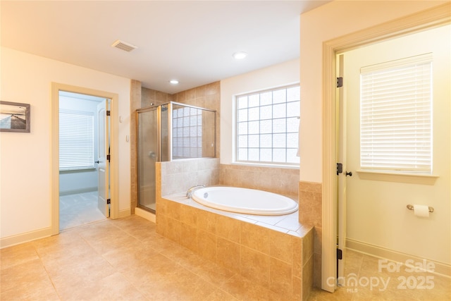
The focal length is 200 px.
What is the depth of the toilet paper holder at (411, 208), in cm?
188.7
